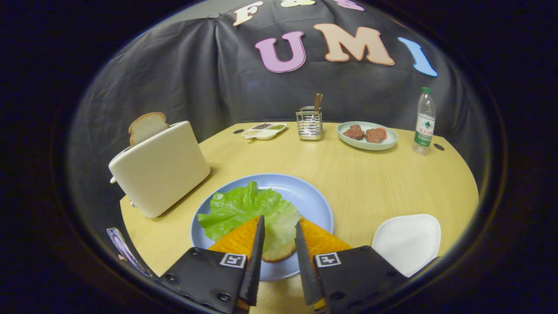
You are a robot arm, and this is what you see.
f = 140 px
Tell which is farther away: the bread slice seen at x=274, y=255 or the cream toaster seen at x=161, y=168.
the cream toaster
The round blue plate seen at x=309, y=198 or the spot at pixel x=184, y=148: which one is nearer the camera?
the round blue plate seen at x=309, y=198
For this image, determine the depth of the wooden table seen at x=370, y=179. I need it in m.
0.243 metres
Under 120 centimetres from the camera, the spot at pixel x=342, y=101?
yep
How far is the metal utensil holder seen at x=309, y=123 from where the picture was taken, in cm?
42.9 centimetres
